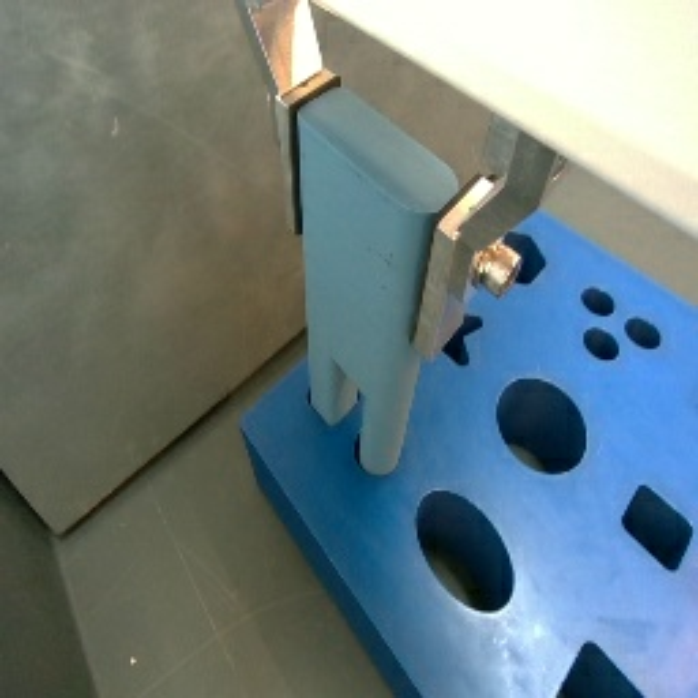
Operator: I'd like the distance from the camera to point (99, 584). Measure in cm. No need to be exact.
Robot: About 24 cm.
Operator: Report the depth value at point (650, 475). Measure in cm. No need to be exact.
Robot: About 20 cm.
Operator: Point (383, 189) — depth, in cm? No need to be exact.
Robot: About 12 cm.
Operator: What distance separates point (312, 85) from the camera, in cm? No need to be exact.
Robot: About 14 cm.
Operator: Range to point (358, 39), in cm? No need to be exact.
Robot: About 32 cm.
